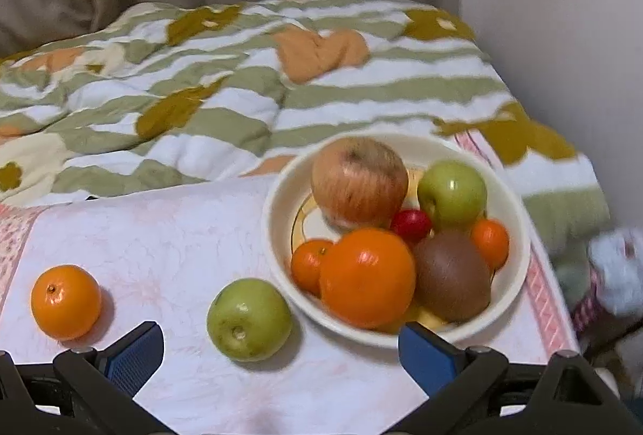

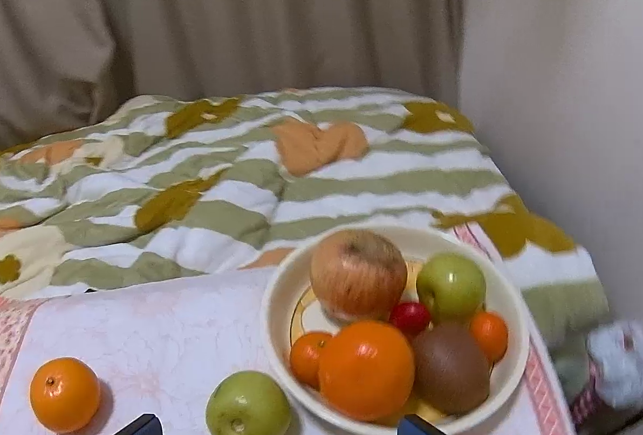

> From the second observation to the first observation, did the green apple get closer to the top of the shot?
Yes
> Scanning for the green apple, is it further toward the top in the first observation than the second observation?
Yes
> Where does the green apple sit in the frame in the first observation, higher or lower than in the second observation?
Higher
